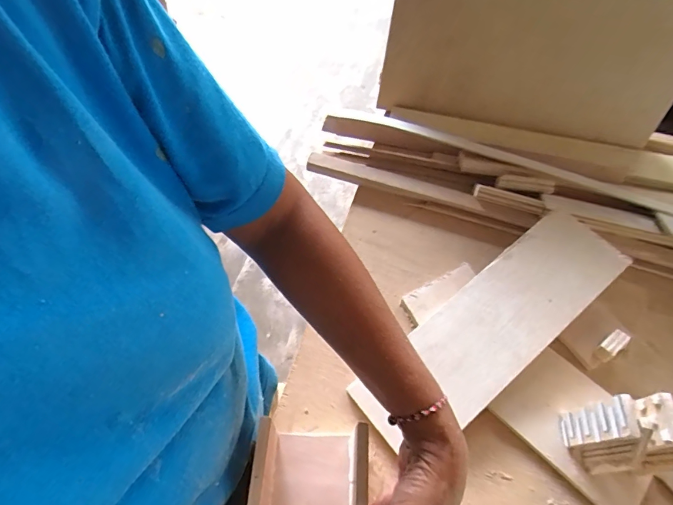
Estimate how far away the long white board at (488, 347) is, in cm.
42.2
